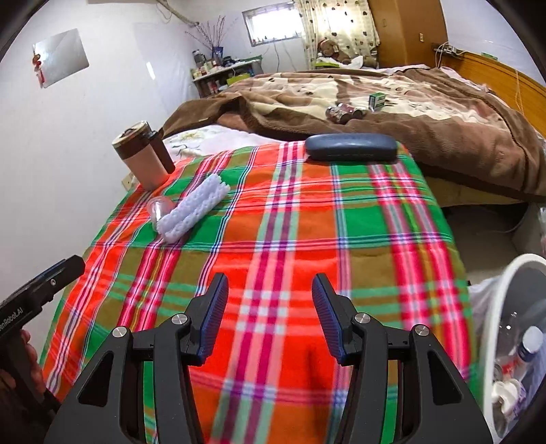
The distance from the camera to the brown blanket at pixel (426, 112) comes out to 523 millimeters.
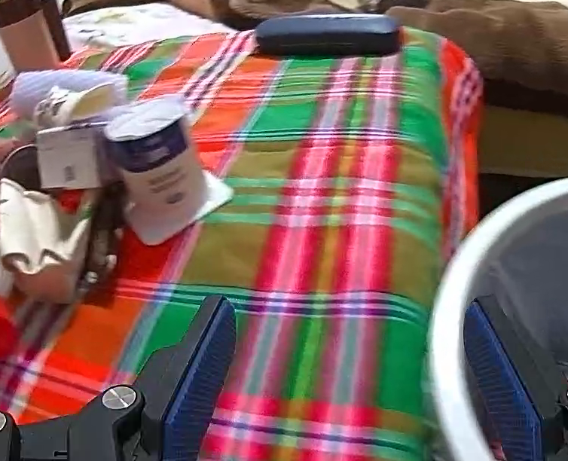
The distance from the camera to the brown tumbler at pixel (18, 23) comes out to 466 millimeters.
